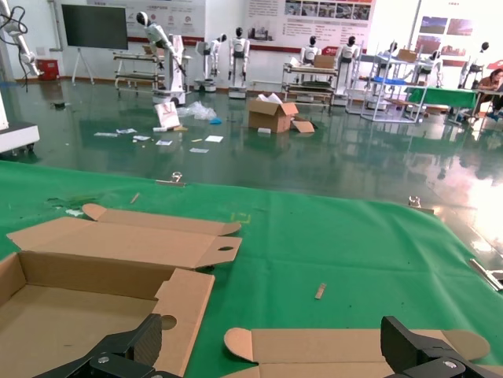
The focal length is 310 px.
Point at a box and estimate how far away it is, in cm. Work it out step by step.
Location: (273, 116)
Endpoints: (248, 115), (290, 118)
Size in the image = sqrt((290 - 248)**2 + (118 - 115)**2) = 42 px
True size ~ 57.3 cm
Distance = focal length * true size / size in the image = 310 * 57.3 / 42 = 422.9 cm
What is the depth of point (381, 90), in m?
4.765
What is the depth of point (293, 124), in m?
4.301
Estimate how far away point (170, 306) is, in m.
0.324
